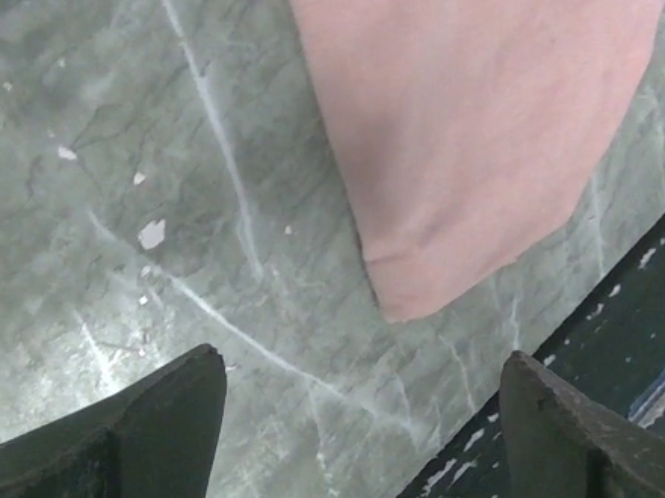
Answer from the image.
What's the range from the camera to the point at x=70, y=12?
[A] 10cm
[B] 6cm
[C] 25cm
[D] 16cm
[D] 16cm
Is the point at x=634, y=210 in front of the point at x=224, y=144, as seen from the camera?
[A] Yes
[B] No
[B] No
Let me know the depth of the point at x=632, y=349.
[A] 27cm
[B] 58cm
[A] 27cm
What's the length of the vector from the point at x=222, y=132 to the point at x=203, y=230, in cm? A rough figure will do.
3cm.
